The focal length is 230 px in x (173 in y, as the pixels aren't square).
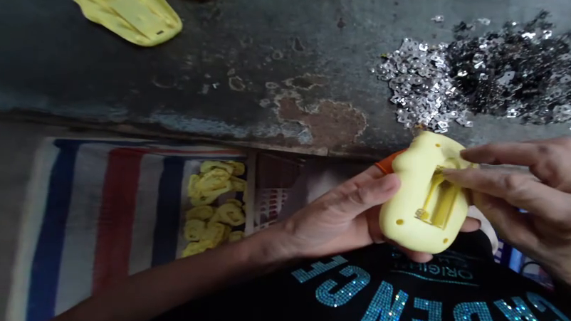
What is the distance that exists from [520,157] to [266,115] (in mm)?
235

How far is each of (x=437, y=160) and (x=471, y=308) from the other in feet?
0.41

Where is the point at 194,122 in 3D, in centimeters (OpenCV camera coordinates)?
(-8.3, -5.0, 29.7)

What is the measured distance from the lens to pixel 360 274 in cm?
14.2

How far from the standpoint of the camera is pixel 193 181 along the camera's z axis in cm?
108.2

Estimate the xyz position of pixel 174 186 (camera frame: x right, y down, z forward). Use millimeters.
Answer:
(-370, 133, 1069)

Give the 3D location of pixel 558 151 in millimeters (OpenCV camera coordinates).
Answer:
(138, -9, 79)

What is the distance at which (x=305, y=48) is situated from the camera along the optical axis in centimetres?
27.1

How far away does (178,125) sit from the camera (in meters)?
0.30

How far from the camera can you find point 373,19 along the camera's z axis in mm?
252

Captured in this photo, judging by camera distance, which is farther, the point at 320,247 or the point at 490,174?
the point at 320,247

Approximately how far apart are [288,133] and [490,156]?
7.55 inches

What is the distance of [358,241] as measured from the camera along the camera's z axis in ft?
0.59

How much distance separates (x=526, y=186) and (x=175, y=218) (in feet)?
3.71

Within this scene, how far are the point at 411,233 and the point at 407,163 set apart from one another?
0.06 metres

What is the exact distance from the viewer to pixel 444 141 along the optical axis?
14.6 cm

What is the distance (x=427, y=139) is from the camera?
0.489 ft

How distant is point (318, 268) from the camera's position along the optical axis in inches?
6.28

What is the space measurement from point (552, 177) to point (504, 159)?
29 millimetres
